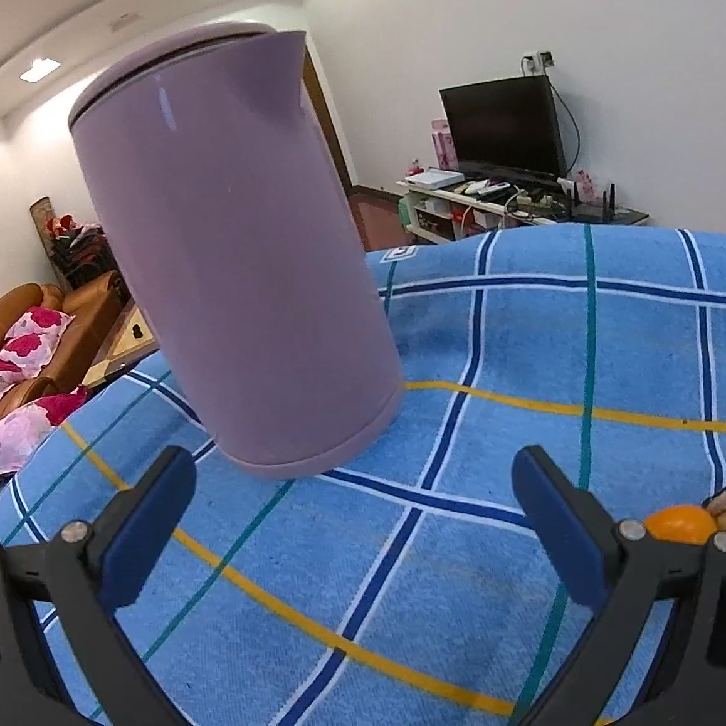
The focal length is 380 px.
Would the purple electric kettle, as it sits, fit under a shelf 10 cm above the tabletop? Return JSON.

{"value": false}

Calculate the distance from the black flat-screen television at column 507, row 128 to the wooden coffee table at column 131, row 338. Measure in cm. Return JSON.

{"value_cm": 187.2}

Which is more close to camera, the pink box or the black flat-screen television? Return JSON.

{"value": "black flat-screen television"}

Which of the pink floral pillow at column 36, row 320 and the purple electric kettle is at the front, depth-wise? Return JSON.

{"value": "purple electric kettle"}

